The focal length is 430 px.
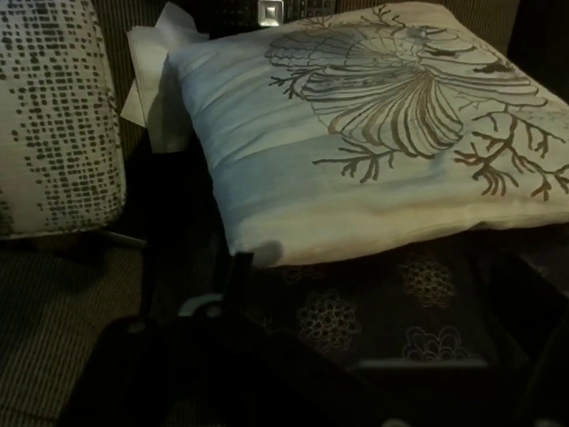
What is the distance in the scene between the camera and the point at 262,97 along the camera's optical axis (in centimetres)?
41.3

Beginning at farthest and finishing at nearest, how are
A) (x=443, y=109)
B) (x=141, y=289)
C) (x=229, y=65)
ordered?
(x=141, y=289), (x=229, y=65), (x=443, y=109)

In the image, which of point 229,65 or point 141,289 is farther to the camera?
point 141,289

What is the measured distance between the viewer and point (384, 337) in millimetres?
360

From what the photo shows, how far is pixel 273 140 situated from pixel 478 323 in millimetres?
240

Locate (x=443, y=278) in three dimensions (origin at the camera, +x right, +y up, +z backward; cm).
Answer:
(14.3, -5.9, -38.9)

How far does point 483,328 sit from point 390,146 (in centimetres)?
18.6

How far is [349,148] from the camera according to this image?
13.14 inches

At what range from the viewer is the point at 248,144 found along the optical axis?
362mm

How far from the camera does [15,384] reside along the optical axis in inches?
16.08

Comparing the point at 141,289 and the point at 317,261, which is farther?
the point at 141,289

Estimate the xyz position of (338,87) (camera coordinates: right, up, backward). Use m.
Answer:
(0.050, 0.117, -0.402)

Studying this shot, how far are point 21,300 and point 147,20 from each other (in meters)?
0.368

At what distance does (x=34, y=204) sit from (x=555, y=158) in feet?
1.678

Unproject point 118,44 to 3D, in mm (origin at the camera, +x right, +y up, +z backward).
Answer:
(-212, 217, -564)

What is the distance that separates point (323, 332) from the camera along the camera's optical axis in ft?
1.182

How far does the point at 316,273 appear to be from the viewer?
0.387 m

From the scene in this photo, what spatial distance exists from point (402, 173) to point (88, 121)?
33.9cm

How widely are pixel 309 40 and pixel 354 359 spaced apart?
0.347 metres

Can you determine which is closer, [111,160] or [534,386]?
[534,386]

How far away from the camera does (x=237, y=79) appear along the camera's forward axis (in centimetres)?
45.3

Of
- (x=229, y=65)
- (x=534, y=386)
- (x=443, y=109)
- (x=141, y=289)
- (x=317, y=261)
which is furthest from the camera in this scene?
(x=141, y=289)

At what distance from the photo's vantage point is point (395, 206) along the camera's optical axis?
30.0cm
